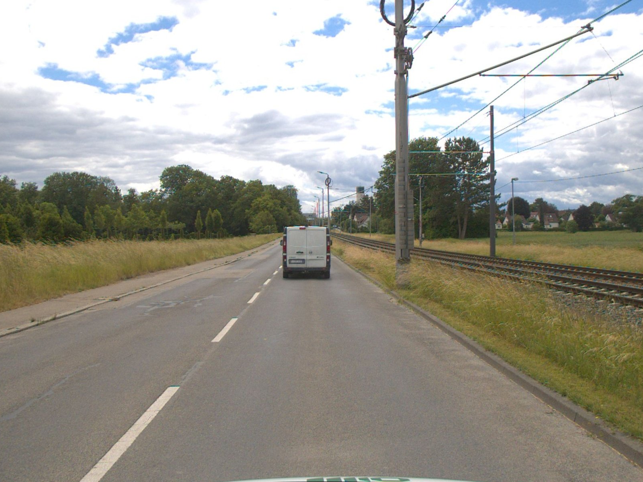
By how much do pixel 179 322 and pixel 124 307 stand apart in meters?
3.64

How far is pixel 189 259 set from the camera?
128ft

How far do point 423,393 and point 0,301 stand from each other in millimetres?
11389

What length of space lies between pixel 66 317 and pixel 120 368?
20.4 ft

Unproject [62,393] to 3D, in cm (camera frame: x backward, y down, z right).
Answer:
(-680, 152, -271)

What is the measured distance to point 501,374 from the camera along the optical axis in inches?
297

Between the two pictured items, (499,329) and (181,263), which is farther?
(181,263)

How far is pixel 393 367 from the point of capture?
809 centimetres

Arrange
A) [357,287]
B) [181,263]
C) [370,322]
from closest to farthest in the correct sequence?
[370,322] → [357,287] → [181,263]

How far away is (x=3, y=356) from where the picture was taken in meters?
9.11

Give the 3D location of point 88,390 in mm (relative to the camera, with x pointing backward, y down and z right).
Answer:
(-6821, 1490, -2441)

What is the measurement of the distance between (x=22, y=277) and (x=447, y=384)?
1328 cm

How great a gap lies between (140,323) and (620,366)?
890 centimetres

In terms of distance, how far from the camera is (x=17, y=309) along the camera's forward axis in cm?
1466

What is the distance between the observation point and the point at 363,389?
6.83 meters

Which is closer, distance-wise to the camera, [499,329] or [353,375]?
[353,375]

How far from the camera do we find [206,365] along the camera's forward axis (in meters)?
8.02

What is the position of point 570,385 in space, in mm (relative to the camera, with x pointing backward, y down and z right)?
(-6255, 1332, 2398)

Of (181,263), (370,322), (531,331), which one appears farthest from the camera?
(181,263)

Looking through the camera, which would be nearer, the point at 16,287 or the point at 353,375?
the point at 353,375

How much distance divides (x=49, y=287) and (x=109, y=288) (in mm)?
3640

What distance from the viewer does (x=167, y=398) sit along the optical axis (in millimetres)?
6500

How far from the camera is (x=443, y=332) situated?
10940 mm
